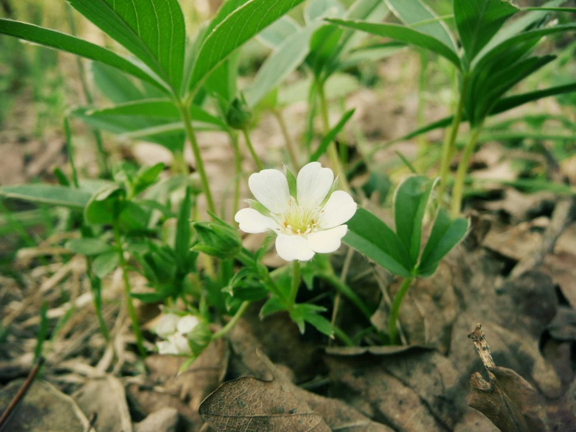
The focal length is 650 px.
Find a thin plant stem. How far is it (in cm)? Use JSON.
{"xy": [88, 100], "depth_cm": 16.1}
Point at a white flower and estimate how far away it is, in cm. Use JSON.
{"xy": [299, 211], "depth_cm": 11.5}
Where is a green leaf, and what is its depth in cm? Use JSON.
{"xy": [155, 110], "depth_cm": 14.3}
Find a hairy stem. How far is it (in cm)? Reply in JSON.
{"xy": [128, 293], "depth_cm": 13.4}
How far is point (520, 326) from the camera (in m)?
0.13
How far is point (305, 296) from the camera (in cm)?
13.7
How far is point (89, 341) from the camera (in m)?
0.15
